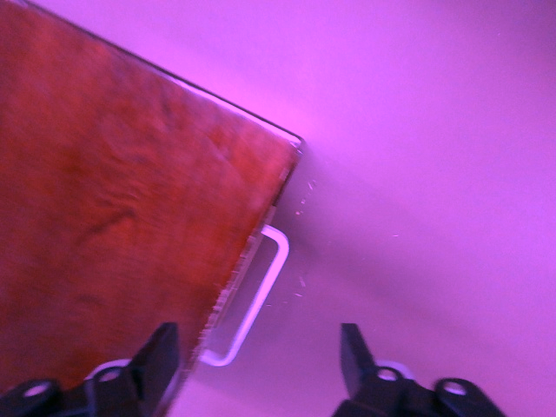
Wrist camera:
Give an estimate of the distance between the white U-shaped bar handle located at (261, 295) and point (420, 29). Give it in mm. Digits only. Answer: 419
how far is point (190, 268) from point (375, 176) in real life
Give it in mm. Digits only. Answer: 289
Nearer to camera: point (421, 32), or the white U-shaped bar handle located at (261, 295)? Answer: point (421, 32)
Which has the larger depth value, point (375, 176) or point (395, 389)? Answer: point (375, 176)
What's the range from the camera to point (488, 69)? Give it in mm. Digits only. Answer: 426
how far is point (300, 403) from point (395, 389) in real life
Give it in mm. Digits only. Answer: 511
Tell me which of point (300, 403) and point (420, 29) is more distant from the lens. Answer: point (300, 403)
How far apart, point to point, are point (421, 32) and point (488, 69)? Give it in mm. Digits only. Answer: 98
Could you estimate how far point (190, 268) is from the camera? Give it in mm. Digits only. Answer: 283
